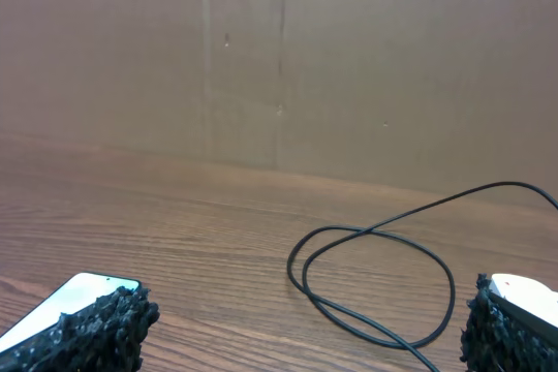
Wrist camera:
Distance from the fingertips to the phone: 32.9cm.
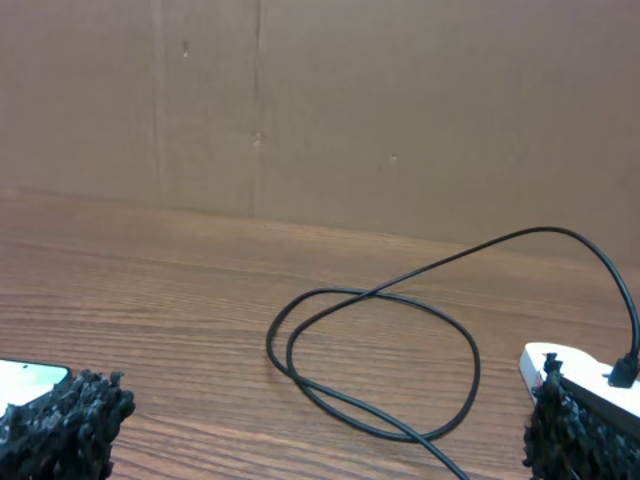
Distance from the fingertips to the phone: 33.4cm.
